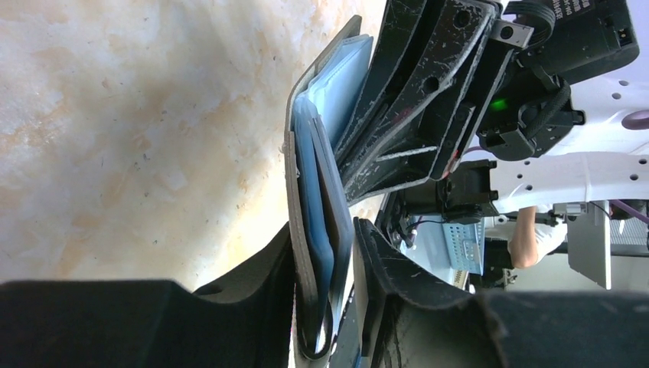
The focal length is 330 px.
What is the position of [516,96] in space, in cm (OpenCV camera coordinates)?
(15.2, -7.1, 26.6)

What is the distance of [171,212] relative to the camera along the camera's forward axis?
186 mm

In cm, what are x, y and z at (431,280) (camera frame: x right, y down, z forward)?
(2.7, 2.5, 8.7)

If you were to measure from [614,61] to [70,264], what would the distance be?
1.085 ft

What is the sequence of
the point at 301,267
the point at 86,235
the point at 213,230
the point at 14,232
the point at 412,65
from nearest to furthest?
the point at 301,267 < the point at 14,232 < the point at 86,235 < the point at 412,65 < the point at 213,230

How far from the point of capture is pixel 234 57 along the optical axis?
0.769ft

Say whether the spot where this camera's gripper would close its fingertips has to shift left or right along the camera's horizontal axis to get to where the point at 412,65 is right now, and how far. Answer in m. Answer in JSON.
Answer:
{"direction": "right", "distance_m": 0.044}

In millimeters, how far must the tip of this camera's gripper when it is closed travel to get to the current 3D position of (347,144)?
45

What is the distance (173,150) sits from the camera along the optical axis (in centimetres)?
18.8

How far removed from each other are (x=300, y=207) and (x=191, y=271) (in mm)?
124

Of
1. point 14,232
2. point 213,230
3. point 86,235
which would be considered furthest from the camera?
point 213,230

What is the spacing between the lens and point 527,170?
430 millimetres

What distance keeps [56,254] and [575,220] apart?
127.7 centimetres

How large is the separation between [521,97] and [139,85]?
0.890ft

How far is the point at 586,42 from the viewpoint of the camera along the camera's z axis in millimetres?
204

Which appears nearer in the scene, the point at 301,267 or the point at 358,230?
the point at 301,267

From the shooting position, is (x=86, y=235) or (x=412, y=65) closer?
(x=86, y=235)

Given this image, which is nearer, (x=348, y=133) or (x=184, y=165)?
(x=348, y=133)

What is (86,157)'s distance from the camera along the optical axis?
0.15 metres

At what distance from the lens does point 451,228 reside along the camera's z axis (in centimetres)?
86.5

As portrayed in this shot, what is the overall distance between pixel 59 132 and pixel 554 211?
4.005ft

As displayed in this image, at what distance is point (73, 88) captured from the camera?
145 millimetres

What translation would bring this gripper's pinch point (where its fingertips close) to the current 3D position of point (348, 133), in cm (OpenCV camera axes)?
(1.0, -4.5, 2.2)

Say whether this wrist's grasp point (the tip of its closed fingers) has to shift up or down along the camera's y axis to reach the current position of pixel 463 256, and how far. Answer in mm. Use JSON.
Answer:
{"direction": "down", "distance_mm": 181}

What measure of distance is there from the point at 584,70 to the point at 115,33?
0.958 feet

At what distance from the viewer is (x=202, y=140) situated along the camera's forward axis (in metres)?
0.21

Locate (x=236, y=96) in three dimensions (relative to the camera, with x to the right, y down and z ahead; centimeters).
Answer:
(-6.6, -6.2, 23.5)
